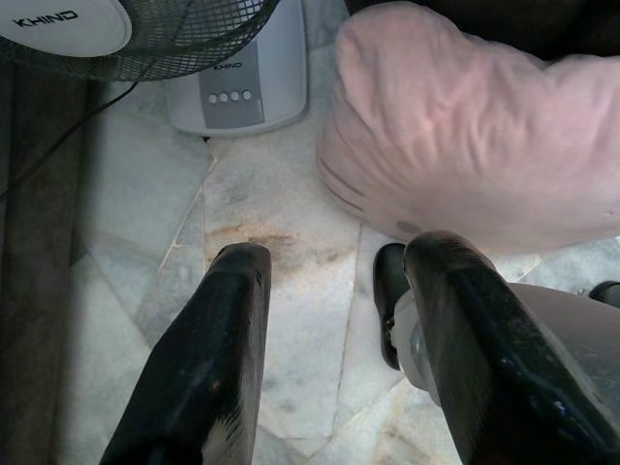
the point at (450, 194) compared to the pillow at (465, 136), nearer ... The pillow at (465, 136).
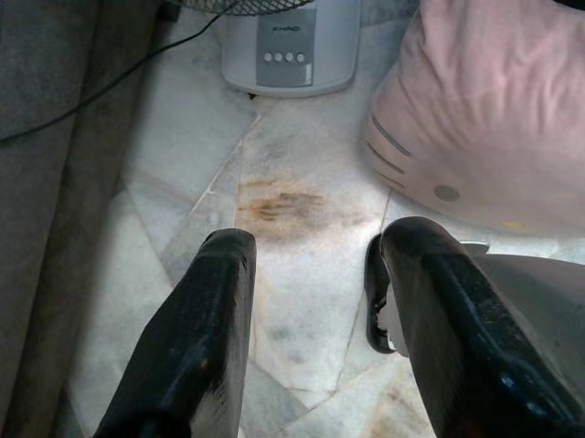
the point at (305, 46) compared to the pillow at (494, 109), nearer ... The pillow at (494, 109).
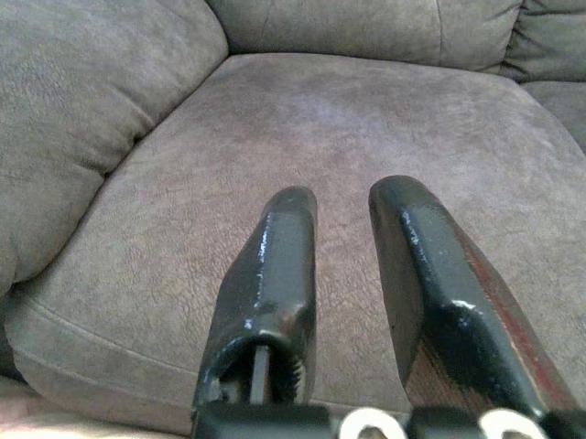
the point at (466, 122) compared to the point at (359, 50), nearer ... The point at (466, 122).
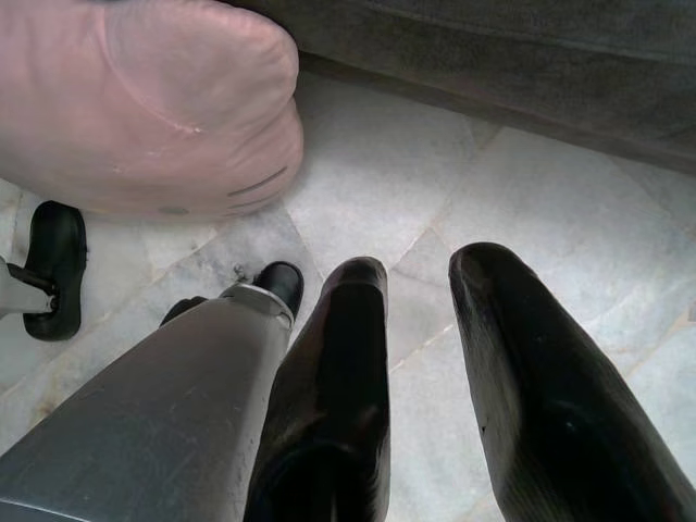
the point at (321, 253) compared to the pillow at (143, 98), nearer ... The pillow at (143, 98).
